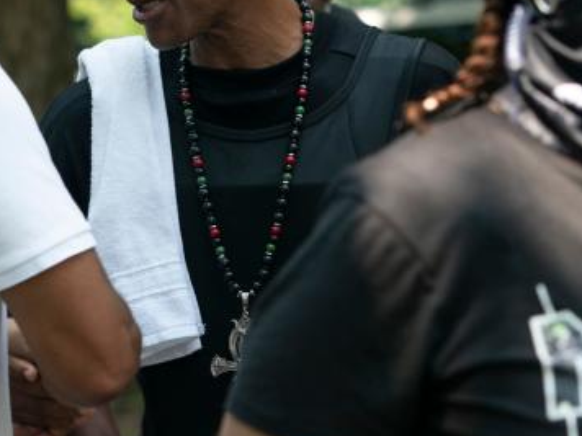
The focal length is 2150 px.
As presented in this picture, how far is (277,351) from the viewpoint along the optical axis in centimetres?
225

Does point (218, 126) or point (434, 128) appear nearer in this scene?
point (434, 128)

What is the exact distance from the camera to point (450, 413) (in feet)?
7.37

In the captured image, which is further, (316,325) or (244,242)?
(244,242)

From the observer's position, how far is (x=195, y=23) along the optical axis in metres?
3.67

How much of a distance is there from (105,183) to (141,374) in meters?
0.33

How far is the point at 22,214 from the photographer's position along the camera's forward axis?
2802 mm

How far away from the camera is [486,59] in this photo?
2.41 meters

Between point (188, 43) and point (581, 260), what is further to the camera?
point (188, 43)

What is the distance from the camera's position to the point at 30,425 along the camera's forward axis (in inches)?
136

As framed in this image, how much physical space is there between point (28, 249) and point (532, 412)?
85 cm

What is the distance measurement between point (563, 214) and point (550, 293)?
9 cm

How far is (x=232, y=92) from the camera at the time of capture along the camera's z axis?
369 cm

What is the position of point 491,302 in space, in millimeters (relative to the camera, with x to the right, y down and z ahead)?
(207, 88, 2226)

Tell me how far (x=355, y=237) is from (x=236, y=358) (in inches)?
53.1

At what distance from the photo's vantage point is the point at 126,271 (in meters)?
3.59

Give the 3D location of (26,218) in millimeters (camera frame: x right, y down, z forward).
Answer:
(-344, 0, 2806)

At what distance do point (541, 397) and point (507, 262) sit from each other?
144 mm

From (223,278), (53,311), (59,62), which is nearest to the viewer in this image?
(53,311)

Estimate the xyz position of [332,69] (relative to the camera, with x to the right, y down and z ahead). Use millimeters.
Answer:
(72, -257, 3708)

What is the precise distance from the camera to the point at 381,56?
146 inches

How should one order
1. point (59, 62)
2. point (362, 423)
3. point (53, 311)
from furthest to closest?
1. point (59, 62)
2. point (53, 311)
3. point (362, 423)

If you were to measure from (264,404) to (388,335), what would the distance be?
0.15 meters
